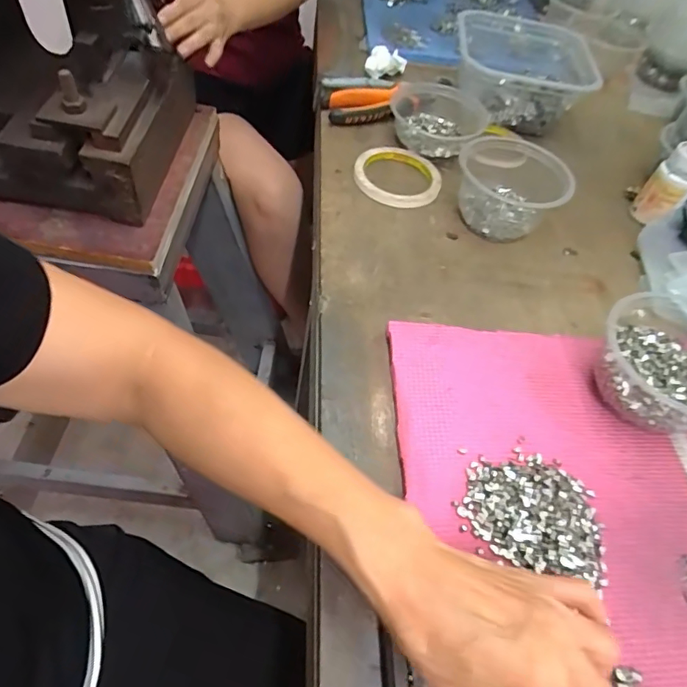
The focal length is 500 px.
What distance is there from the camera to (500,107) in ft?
2.192

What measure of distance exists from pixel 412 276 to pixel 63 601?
399 mm

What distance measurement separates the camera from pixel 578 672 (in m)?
0.234

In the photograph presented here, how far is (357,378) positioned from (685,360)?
26.6 centimetres

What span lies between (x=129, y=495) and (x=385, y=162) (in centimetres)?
68.8

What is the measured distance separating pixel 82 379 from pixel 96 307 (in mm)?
43

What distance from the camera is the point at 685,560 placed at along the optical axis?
348 mm

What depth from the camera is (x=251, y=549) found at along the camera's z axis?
0.967 meters

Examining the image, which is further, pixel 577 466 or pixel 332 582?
pixel 577 466

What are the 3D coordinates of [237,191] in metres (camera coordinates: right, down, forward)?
(-0.163, -0.231, 0.771)

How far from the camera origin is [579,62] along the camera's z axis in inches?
28.92

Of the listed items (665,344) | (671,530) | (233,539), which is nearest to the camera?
(671,530)

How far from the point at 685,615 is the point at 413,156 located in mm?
497

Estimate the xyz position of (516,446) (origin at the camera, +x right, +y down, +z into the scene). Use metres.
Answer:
(0.130, 0.078, 0.382)

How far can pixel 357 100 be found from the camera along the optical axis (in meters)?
0.649

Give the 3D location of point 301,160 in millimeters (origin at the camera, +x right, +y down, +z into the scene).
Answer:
(-79, -333, 930)

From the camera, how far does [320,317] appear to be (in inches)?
17.74

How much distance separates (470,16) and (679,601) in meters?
0.703

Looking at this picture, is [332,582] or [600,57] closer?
[332,582]

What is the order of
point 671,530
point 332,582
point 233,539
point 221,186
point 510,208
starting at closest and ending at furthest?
point 332,582
point 671,530
point 510,208
point 221,186
point 233,539

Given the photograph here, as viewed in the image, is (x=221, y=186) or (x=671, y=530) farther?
(x=221, y=186)

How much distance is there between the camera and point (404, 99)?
64.5 cm

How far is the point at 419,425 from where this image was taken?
0.386 m
